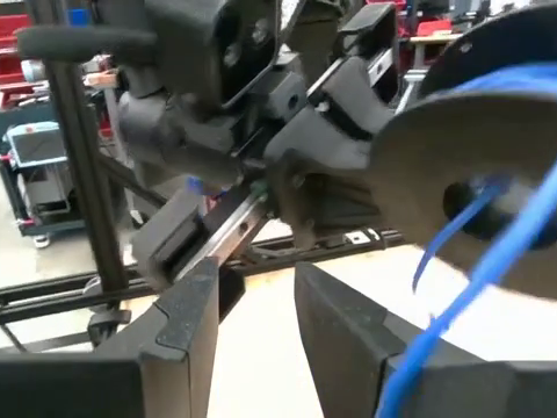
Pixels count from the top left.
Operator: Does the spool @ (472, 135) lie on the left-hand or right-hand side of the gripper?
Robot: Going by the photo, right.
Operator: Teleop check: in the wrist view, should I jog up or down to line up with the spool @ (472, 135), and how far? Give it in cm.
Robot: I'd say 4.4 centimeters up.
